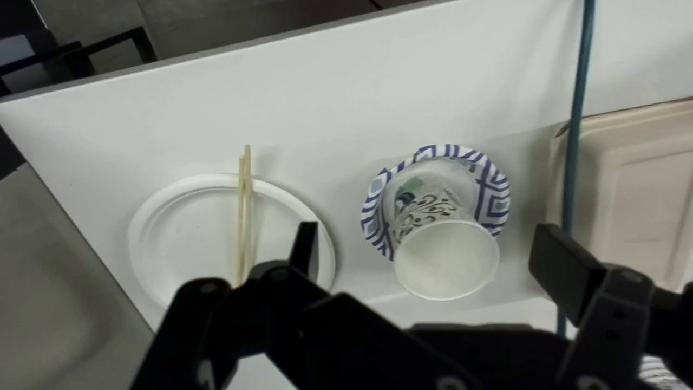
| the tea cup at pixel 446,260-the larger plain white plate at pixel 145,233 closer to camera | tea cup |
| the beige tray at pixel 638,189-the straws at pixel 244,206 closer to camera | beige tray |
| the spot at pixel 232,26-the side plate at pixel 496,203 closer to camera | side plate at pixel 496,203 |
